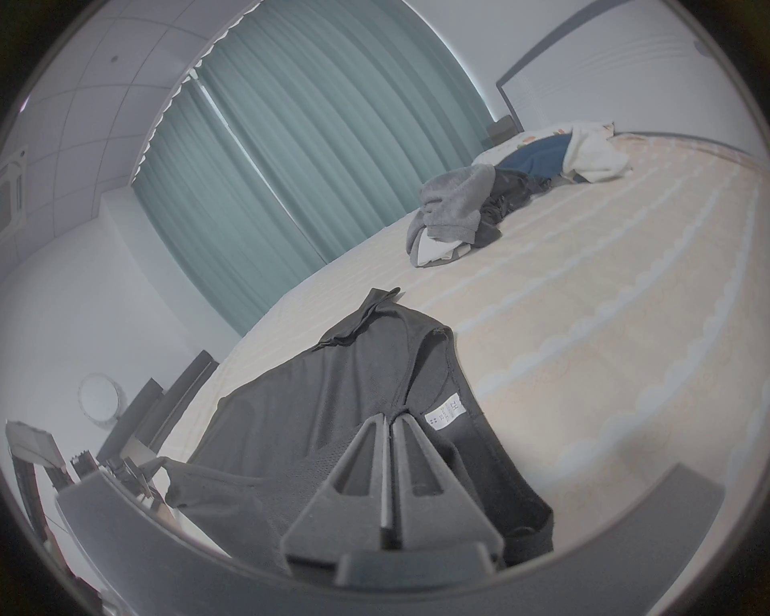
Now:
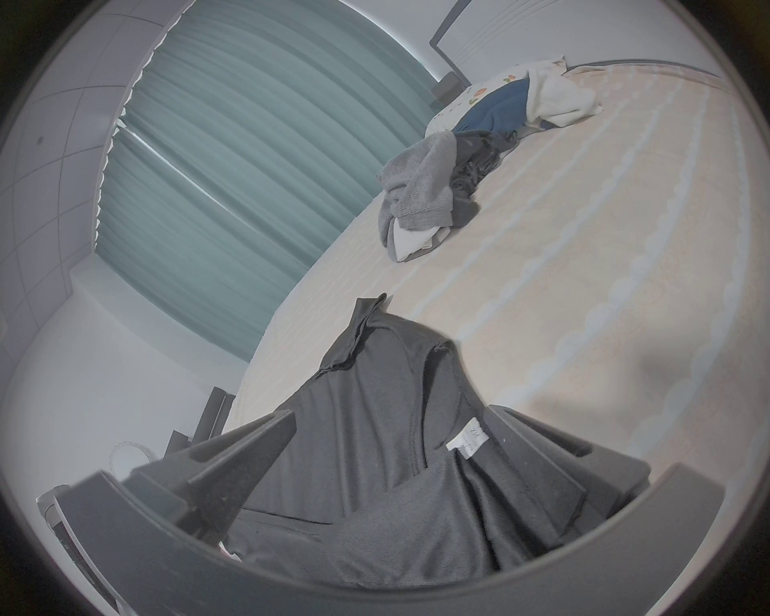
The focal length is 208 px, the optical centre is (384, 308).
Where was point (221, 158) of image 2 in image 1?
[278, 138]
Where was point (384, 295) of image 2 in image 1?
[397, 289]
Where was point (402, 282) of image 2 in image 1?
[416, 283]
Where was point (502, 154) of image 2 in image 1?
[533, 196]
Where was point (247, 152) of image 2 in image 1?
[303, 139]
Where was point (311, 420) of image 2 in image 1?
[297, 384]
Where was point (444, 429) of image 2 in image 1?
[426, 401]
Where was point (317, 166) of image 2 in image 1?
[363, 171]
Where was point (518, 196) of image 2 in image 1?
[537, 231]
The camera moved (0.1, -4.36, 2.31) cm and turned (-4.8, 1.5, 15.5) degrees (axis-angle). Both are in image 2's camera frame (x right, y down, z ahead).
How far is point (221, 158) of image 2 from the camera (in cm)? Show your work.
Match in image 1: (278, 138)
Lens distortion: too large to triangulate
Estimated depth ≈ 103.0 cm
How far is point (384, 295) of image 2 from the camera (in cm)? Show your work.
Match in image 1: (397, 289)
Lens distortion: small
With the camera's turn undone = (397, 289) rotated by (4.8, -1.5, -15.5) degrees = (384, 269)
Disparity in y = 269 − 295 = -26 px
Pixels from centre = 269 − 308 = -39 px
Depth = (focal length × move down − pixels from centre × move ahead) ÷ disparity = (208 × (-4.36) − (-39) × 2.31) ÷ (-26) = (-906.88 − (-90.09)) ÷ (-26) = -816.79 ÷ (-26) = 31.4 cm
